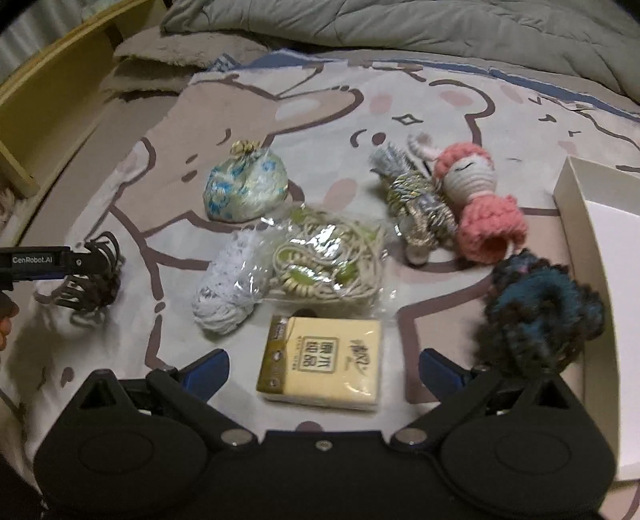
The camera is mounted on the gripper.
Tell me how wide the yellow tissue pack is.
7 cm
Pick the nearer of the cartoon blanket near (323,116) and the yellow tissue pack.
the yellow tissue pack
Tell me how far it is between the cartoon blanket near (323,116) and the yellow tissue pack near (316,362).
31 cm
